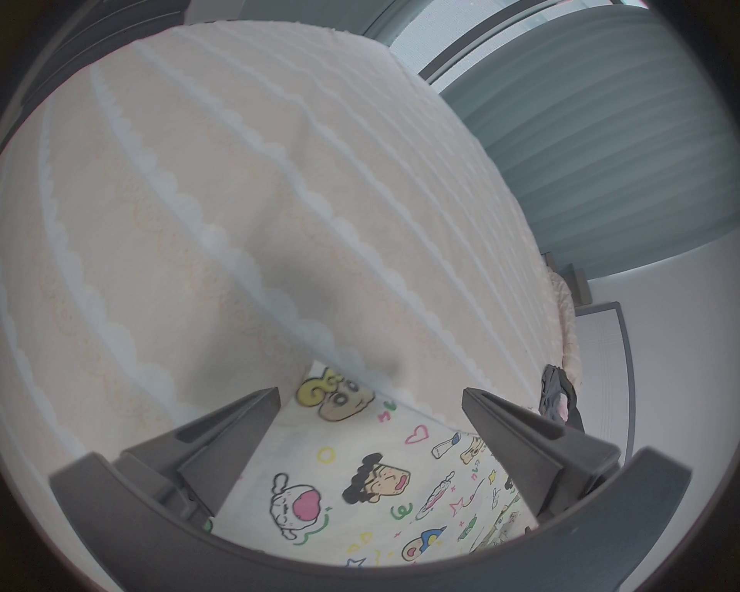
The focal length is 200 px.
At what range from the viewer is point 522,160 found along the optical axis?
0.817m

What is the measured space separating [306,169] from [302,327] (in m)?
0.125

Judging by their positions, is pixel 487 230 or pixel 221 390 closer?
pixel 221 390

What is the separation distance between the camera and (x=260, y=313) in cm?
10.4

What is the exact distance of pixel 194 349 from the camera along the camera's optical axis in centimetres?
7.9

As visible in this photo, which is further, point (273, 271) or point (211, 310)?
point (273, 271)

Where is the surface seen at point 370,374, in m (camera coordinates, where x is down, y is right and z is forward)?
(0.055, 0.000, 0.136)

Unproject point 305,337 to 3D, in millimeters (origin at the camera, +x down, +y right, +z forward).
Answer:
(25, -38, 116)

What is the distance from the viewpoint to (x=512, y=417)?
0.183 ft

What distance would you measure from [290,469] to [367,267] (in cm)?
14.8

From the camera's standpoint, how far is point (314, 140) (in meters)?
0.154

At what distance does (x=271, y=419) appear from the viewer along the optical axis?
0.260ft

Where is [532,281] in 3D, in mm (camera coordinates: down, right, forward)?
(-49, 542, 548)

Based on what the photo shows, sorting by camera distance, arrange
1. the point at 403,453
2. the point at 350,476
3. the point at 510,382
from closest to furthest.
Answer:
the point at 350,476 → the point at 403,453 → the point at 510,382

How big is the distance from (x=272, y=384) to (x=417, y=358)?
0.116 meters

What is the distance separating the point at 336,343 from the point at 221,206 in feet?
0.376

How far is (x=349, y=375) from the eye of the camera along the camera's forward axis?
0.127 meters

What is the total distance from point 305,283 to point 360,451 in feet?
0.397

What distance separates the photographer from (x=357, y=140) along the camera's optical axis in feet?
0.620

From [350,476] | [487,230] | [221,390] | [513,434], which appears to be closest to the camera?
[513,434]

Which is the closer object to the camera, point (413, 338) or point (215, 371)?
point (215, 371)

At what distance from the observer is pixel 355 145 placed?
18.5cm
